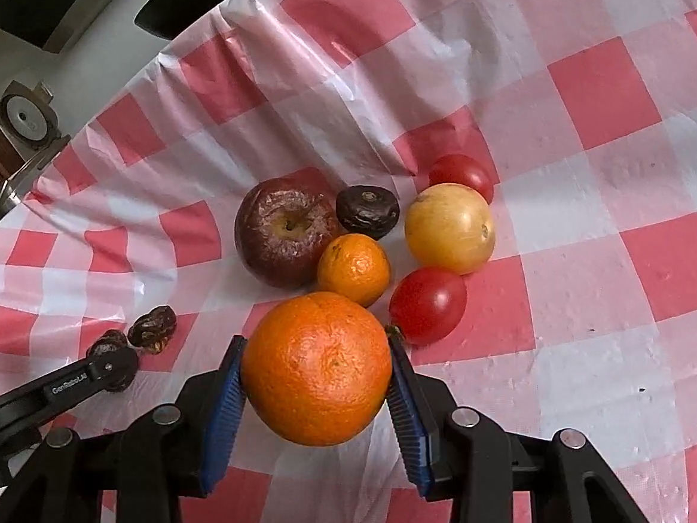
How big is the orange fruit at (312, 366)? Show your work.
True size ~ 4.2 cm
Opposite edges: (256, 328), (378, 410)
Size in the image = sqrt((378 - 256)**2 + (410 - 328)**2) = 147 px
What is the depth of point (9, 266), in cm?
31.0
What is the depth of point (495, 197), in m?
0.197
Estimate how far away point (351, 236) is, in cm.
18.9
